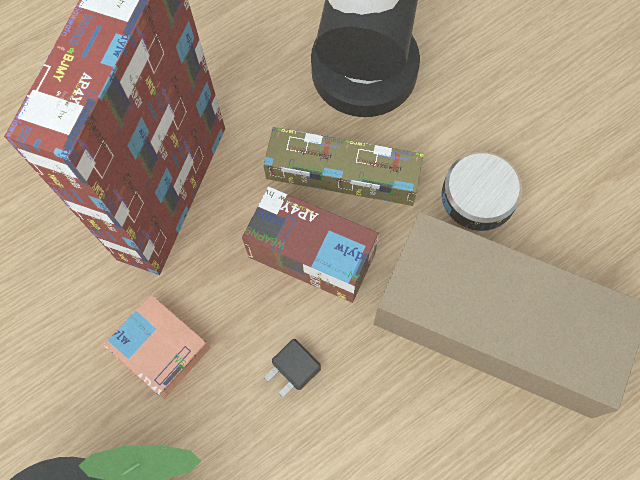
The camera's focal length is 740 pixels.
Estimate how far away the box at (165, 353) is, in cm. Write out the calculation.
Physical span: about 8.5 cm
Opposite edges: (127, 319), (187, 373)
Apparent span = sqrt((187 - 127)^2 + (373 - 319)^2) = 81 px
Distance from the camera = focal length * physical span / apparent span = 740 * 8.5 / 81 = 77.7 cm
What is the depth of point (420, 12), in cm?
93.1
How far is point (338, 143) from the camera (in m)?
0.829
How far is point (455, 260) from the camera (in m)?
0.742
